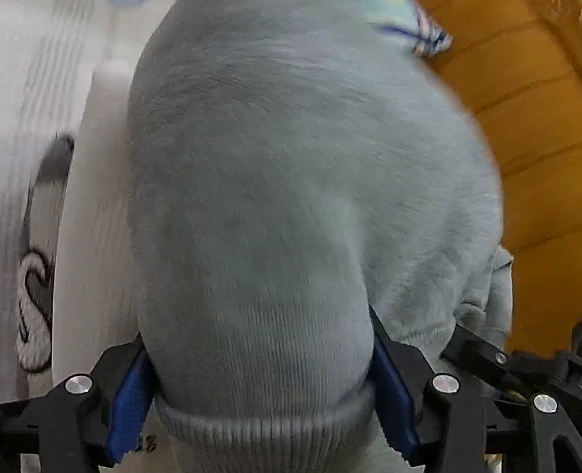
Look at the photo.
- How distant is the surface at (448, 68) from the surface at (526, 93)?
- ~23.3 centimeters.
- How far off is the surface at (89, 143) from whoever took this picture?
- ~14.1 centimeters.
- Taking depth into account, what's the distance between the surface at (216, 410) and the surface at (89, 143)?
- ~12.5 centimeters.
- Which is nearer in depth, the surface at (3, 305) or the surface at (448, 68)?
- The surface at (3, 305).
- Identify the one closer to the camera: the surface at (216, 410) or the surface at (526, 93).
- The surface at (216, 410).
